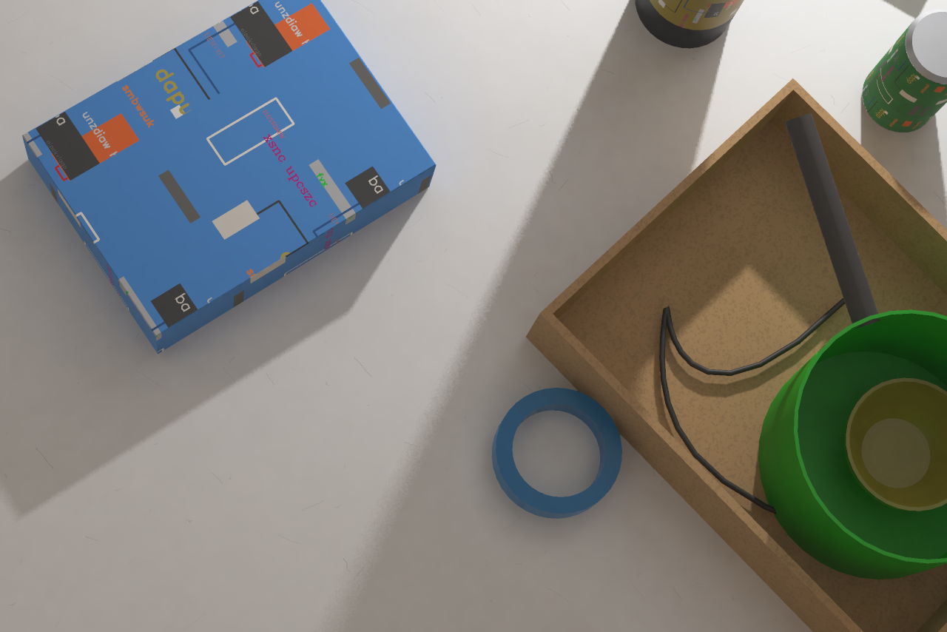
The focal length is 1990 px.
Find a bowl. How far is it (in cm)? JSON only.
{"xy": [900, 444], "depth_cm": 164.8}
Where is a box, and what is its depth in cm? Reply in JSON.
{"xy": [228, 163], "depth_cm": 159.0}
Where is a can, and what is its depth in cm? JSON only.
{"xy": [910, 76], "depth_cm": 163.5}
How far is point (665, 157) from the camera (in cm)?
170.0
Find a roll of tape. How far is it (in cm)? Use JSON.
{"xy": [584, 413], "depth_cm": 161.0}
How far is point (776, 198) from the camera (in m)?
1.700
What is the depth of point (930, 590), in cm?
162.7
